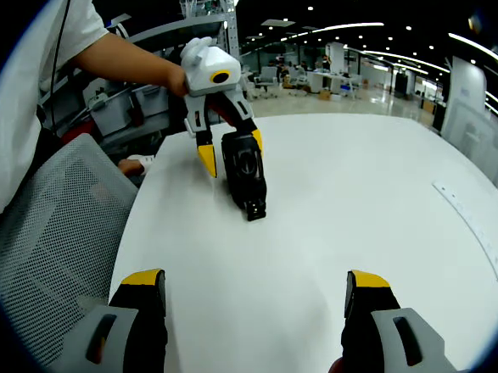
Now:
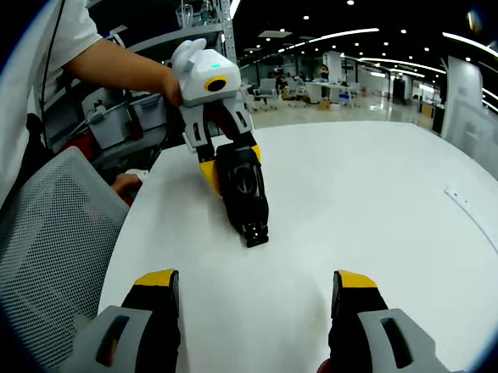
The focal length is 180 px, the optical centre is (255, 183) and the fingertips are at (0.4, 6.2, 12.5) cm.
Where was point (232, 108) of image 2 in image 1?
[233, 98]
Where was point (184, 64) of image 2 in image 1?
[193, 59]
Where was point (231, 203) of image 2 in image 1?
[234, 182]
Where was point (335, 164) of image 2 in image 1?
[330, 154]
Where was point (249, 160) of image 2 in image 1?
[250, 146]
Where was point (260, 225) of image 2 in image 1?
[259, 202]
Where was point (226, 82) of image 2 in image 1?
[229, 75]
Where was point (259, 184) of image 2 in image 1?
[259, 167]
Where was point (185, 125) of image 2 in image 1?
[187, 112]
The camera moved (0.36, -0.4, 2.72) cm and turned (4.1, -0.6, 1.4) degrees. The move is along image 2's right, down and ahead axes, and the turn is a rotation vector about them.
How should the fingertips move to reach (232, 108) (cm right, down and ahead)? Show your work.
Match in image 1: (233, 98)
Lens distortion: small
Without the rotation = (233, 98) rotated by (-4.1, 0.6, -1.4) degrees = (234, 114)
Parallax in y = 114 - 108 = 6 px, too small to triangulate
Depth ~ 24.2 cm
Right of the camera ~ -3.3 cm
Down from the camera ~ -10.8 cm
From the fingertips = (right, down, depth) - fingertips = (-3.3, -10.8, 24.2) - (0.4, 6.2, 12.5) = (-3.7, -17.0, 11.7) cm
Between the fingers? no
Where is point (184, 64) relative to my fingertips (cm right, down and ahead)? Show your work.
Match in image 1: (193, 59)
Lens distortion: too large to triangulate
Depth ~ 16.4 cm
Right of the camera ~ -8.3 cm
Down from the camera ~ -13.8 cm
From the fingertips = (right, down, depth) - fingertips = (-8.3, -13.8, 16.4) - (0.4, 6.2, 12.5) = (-8.7, -20.0, 3.9) cm
Between the fingers? no
